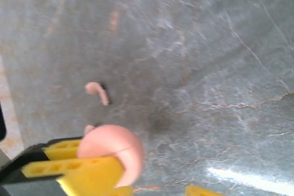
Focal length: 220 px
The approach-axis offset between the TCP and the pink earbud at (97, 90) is 16.0 centimetres.
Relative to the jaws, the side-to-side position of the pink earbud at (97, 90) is 6.9 centimetres to the left.
